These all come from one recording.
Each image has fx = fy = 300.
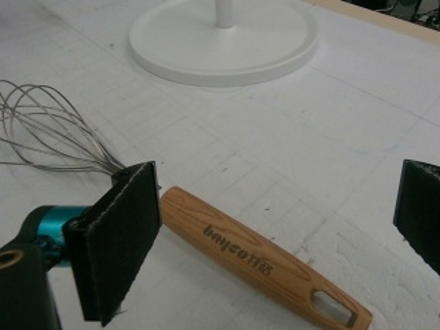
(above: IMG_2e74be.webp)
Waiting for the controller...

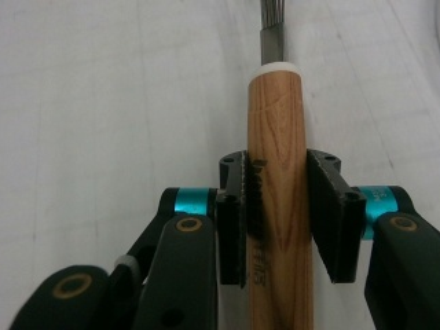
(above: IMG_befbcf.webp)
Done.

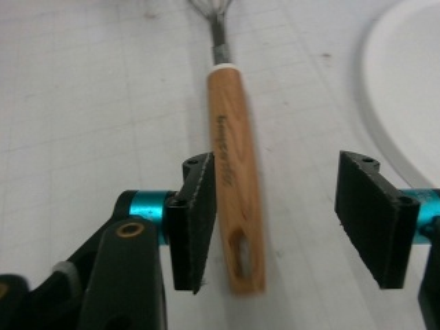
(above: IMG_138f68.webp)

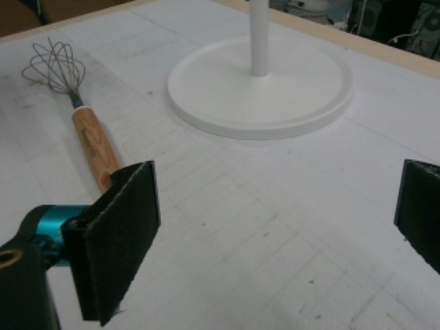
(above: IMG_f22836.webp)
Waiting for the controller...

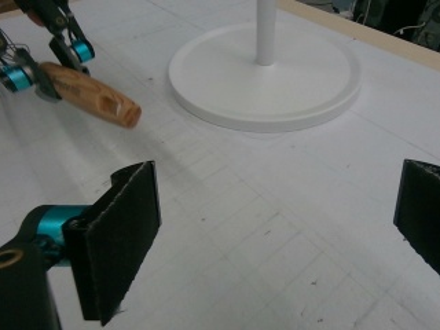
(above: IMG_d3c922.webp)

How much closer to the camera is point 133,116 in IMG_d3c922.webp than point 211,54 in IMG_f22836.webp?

0.179 m

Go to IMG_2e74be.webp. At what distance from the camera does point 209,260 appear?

about 0.157 m

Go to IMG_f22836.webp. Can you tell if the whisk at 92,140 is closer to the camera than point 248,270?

no

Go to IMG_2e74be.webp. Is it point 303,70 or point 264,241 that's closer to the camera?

point 264,241

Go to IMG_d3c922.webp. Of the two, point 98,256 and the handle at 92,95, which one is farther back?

the handle at 92,95

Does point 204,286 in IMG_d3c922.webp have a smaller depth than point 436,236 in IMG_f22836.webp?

no

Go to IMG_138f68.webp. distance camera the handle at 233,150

about 0.148 m

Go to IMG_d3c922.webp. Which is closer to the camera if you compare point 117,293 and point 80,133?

point 117,293

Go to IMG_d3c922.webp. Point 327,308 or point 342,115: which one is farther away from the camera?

point 342,115

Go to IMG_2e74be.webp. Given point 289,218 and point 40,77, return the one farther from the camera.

point 40,77

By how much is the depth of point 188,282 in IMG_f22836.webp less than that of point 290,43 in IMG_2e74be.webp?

0.111 m

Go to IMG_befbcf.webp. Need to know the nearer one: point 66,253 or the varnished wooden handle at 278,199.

the varnished wooden handle at 278,199

